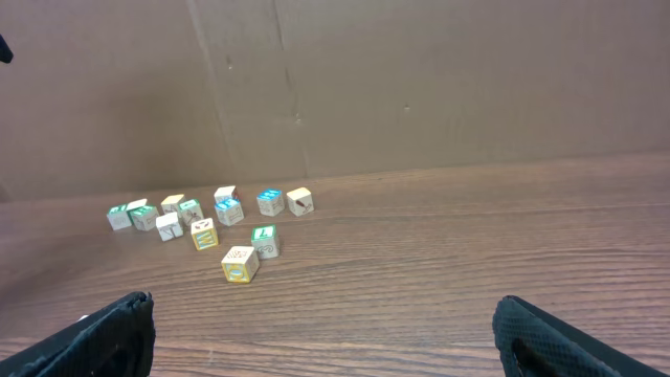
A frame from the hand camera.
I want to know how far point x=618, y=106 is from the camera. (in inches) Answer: ~20.8in
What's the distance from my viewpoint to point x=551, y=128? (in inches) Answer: ~22.0in
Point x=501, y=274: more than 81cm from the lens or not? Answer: No
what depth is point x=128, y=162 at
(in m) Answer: ~0.718m
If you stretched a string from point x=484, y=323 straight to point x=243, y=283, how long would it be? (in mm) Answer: ~260mm
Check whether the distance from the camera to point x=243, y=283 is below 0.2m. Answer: No
